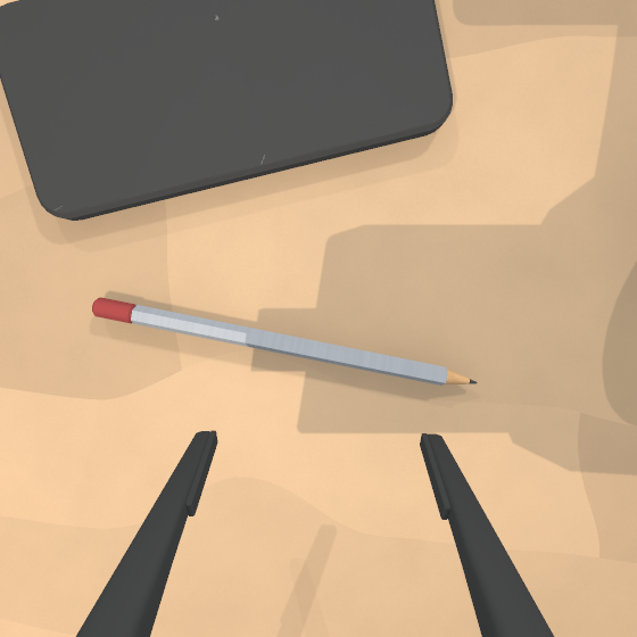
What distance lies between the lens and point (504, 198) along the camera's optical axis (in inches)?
5.78

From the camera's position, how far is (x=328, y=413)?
0.15 meters

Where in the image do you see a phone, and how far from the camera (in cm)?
[209,91], 13.3 cm

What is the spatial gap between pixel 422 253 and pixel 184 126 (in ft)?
0.32

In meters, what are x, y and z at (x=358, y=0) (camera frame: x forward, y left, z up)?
(0.131, -0.014, 0.108)

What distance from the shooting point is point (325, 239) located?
0.483 feet

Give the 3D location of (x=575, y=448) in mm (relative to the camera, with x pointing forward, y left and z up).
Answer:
(158, -105, -53)

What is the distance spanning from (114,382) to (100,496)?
0.05 meters

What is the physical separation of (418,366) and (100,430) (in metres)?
0.13

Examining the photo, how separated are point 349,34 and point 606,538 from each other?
0.729 feet

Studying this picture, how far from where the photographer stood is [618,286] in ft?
0.49

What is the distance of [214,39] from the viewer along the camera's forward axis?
0.13 m

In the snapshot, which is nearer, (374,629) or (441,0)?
(441,0)

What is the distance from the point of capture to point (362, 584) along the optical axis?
162 millimetres

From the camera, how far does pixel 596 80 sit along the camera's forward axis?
0.14m

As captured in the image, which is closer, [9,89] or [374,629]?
[9,89]

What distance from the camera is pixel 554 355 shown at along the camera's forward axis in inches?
6.04

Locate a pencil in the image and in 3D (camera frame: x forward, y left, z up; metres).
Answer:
(275, 342), at (0.144, 0.016, -0.009)

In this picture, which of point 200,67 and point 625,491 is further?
point 625,491
